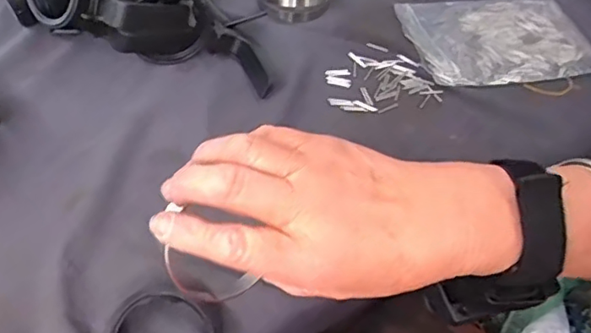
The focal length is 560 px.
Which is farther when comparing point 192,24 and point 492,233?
point 192,24

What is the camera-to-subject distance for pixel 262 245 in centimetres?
25.4

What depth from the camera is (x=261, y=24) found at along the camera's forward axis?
506 mm

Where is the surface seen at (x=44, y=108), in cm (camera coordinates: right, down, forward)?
(-20.7, -4.8, 44.3)

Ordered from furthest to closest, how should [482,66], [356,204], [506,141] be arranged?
[482,66] > [506,141] > [356,204]

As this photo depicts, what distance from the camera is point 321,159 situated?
0.27 metres

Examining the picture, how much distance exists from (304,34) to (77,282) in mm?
295

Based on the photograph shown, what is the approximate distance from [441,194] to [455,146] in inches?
7.97

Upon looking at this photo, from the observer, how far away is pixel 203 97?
46.9 cm

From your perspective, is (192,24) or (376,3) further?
(376,3)

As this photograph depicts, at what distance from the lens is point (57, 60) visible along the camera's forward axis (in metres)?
0.47

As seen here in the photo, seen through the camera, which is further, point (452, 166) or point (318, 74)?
point (318, 74)

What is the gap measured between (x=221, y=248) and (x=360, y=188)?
71 mm

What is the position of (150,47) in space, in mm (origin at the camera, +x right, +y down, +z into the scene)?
(-122, -100, 459)

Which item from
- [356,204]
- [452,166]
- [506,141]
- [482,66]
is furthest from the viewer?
[482,66]

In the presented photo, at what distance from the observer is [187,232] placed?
26.1 centimetres

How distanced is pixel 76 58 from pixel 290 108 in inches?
7.65

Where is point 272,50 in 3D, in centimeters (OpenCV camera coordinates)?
(-2.1, -10.3, 49.0)

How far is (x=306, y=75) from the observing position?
0.48 metres

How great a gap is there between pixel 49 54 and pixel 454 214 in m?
0.37

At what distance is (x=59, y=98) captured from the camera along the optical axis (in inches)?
17.74

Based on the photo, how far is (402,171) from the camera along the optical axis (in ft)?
0.92

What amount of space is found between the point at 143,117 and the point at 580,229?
0.32 m
